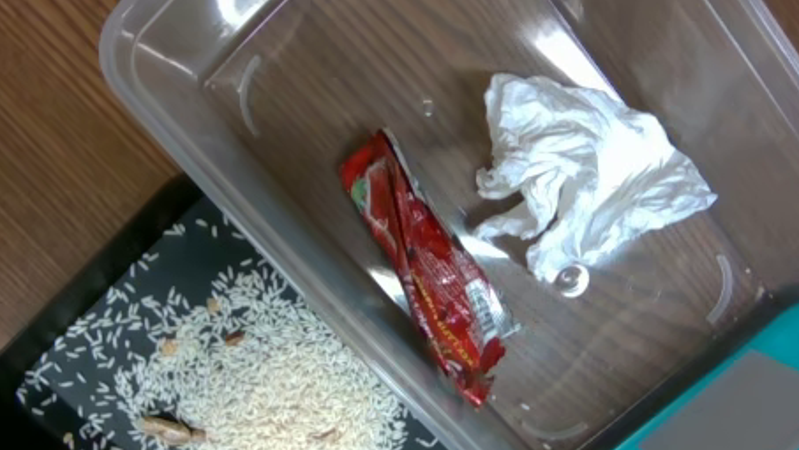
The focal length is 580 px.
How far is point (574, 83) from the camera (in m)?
0.30
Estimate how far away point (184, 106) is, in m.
0.23
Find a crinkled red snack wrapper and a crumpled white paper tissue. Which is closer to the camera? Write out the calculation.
Crinkled red snack wrapper: at (431, 274), depth ≈ 28.5 cm
Crumpled white paper tissue: at (577, 166), depth ≈ 24.4 cm
Depths: 24.4 < 28.5
Answer: crumpled white paper tissue
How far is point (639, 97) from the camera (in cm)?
29.5
